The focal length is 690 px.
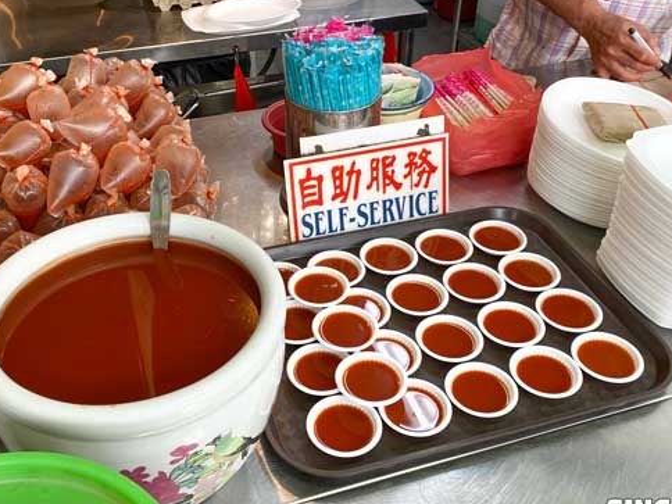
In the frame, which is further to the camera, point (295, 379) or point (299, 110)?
point (299, 110)

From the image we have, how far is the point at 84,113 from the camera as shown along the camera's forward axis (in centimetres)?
107

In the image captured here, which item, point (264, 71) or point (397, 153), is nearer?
point (397, 153)

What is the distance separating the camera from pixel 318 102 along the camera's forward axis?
3.71 feet

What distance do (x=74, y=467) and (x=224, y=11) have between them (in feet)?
6.31

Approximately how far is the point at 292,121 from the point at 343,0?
1.40 meters

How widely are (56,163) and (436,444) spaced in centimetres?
65

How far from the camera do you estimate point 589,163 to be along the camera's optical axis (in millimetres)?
1217

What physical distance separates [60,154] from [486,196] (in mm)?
784

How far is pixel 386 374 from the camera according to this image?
37.7 inches

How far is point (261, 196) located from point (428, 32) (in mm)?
4112

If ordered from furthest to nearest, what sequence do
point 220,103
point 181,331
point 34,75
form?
point 220,103 → point 34,75 → point 181,331

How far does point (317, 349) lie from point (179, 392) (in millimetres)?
369

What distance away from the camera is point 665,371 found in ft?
3.23

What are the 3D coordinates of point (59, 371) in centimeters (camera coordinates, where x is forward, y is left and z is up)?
(70, 28, -12)

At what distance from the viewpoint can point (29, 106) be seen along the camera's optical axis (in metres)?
1.09

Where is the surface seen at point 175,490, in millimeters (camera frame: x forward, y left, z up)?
(731, 168, -248)

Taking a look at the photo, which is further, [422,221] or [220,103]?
[220,103]

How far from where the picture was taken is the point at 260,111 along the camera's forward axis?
1581 millimetres

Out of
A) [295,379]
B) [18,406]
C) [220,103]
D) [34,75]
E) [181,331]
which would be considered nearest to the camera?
[18,406]

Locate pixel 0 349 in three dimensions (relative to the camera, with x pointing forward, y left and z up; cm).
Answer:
(70, 34, -10)

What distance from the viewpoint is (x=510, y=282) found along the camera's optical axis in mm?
1116

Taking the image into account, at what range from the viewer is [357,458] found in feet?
2.83
